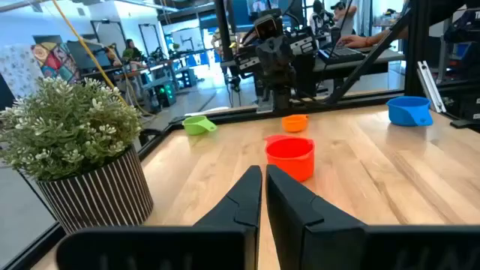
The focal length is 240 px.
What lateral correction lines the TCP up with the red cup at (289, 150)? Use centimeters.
Right by 7.8 centimeters
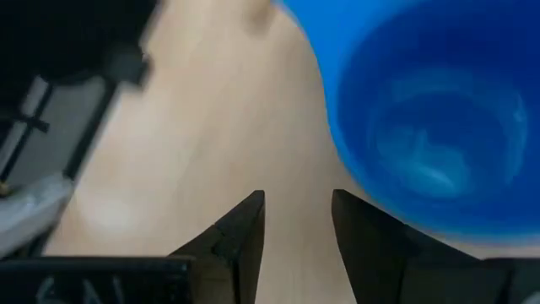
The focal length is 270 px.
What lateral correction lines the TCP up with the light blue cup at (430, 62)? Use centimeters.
Right by 6.1 centimeters
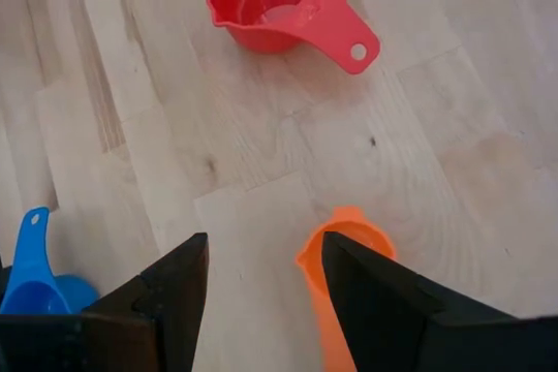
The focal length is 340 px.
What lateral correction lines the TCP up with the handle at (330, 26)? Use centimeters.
Right by 5.2 centimeters
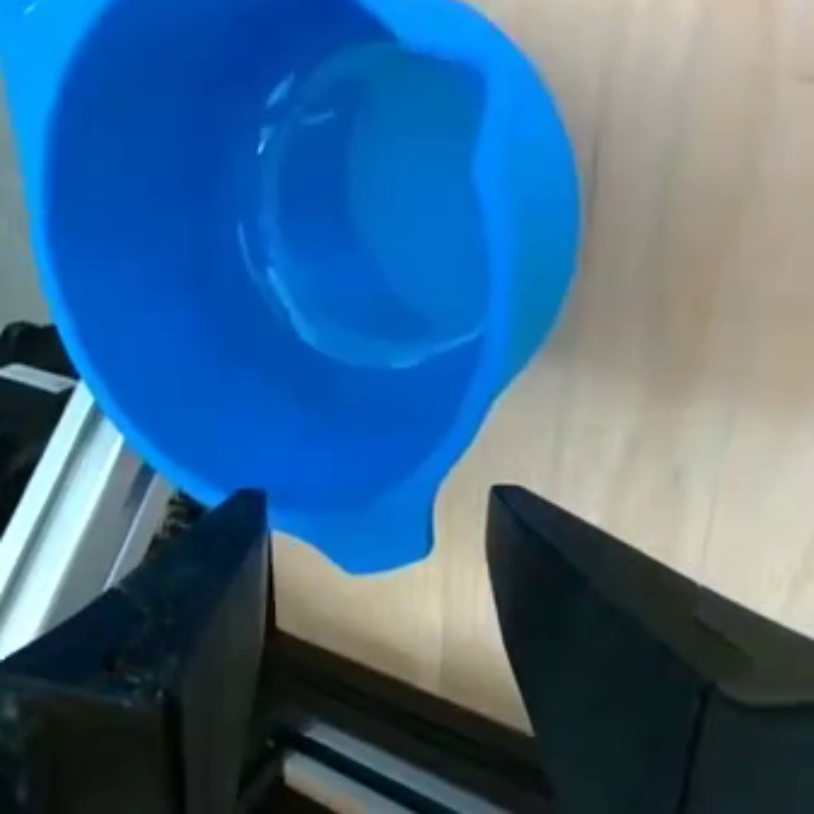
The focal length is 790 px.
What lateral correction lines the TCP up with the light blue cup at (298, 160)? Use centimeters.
Left by 1.2 centimeters
